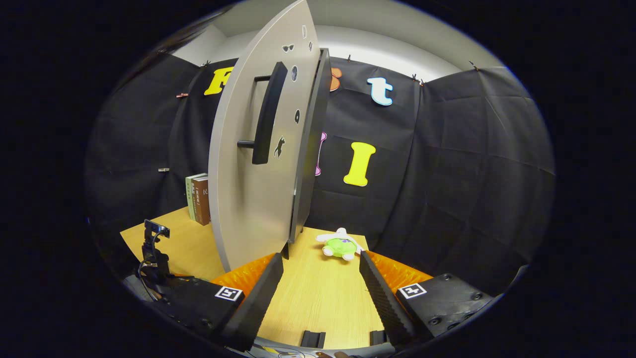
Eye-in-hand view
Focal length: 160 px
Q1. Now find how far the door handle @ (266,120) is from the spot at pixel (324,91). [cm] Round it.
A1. 51

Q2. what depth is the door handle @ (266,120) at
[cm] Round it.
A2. 15

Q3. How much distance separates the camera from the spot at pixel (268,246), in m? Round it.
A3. 0.32

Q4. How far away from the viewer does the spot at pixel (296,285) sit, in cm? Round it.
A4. 41

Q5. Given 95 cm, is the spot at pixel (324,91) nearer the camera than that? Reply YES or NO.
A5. YES.

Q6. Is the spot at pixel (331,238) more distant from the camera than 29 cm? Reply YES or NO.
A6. YES.

